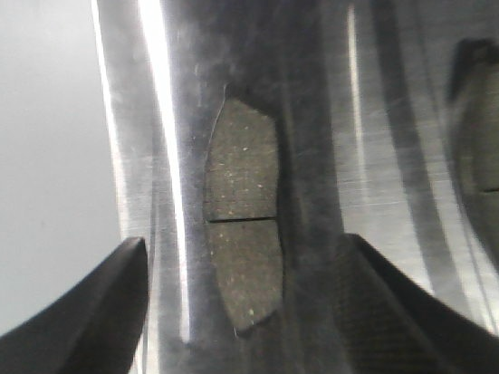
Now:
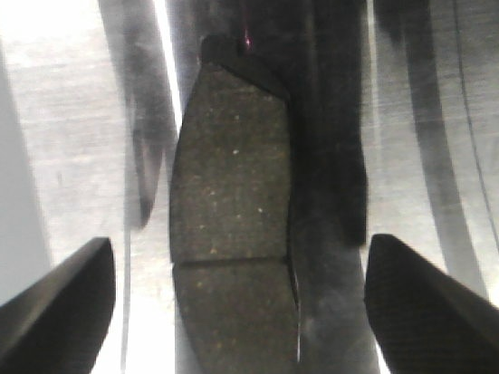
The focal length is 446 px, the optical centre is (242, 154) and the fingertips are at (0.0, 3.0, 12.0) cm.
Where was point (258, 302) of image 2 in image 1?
[258, 248]
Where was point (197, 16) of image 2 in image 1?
[223, 73]
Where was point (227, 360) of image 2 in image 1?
[238, 291]
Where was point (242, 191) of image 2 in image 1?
[248, 173]
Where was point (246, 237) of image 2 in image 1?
[251, 204]
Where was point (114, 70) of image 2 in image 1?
[172, 103]
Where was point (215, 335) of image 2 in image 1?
[230, 272]
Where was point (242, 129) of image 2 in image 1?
[249, 135]
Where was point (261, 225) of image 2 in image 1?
[260, 195]
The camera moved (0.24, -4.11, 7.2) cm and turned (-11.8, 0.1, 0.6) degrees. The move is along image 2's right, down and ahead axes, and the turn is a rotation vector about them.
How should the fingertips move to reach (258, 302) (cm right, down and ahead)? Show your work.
Same point in image 1: (258, 248)
Lens distortion: small
Corrected for the turn = (258, 248) rotated by (11.8, -0.1, -0.6) degrees = (257, 155)
Disparity in y = 155 - 302 = -147 px
Pixels from centre = 155 - 154 = 1 px
Depth = (focal length * move down - pixels from centre * move ahead) / disparity = (446 * (-4.11) - 1 * 7.2) / (-147) = (-1833.06 - 7.2) / (-147) = -1840.26 / (-147) = 12.5 cm
Right of the camera = (x - centre x) * depth / focal length = (258 - 242) * 12.5 / 446 = 0.4 cm
Down from the camera = (y - centre y) * depth / focal length = (302 - 154) * 12.5 / 446 = 4.1 cm
From the fingertips = (right, down, depth) - fingertips = (0.4, 4.1, 12.5) - (0.0, 3.0, 12.0) = (0.4, 1.1, 0.5) cm
Would closing now pinch that exact spot? maybe
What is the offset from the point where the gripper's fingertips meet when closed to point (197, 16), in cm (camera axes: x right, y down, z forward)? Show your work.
Same point in image 1: (223, 73)
Lens distortion: small
Corrected for the turn = (223, 73) rotated by (11.8, -0.1, -0.6) degrees = (220, -27)
Disparity in y = -27 - 16 = -43 px
Pixels from centre = -27 - 154 = -181 px
Depth = (focal length * move down - pixels from centre * move ahead) / disparity = (446 * (-4.11) - (-181) * 7.2) / (-43) = (-1833.06 - (-1303.2)) / (-43) = -529.86 / (-43) = 12.3 cm
Right of the camera = (x - centre x) * depth / focal length = (197 - 242) * 12.3 / 446 = -1.2 cm
Down from the camera = (y - centre y) * depth / focal length = (16 - 154) * 12.3 / 446 = -3.8 cm
From the fingertips = (right, down, depth) - fingertips = (-1.2, -3.8, 12.3) - (0.0, 3.0, 12.0) = (-1.2, -6.8, 0.3) cm
Would closing now pinch that exact spot? no
